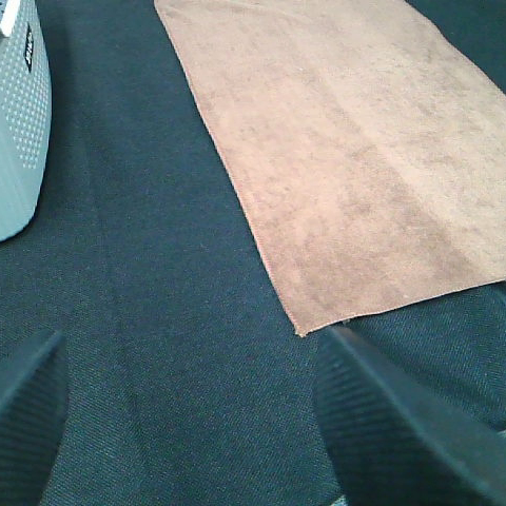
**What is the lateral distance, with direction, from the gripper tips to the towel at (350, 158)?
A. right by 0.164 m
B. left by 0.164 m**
A

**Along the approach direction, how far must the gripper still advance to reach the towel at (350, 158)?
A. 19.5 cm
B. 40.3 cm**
B

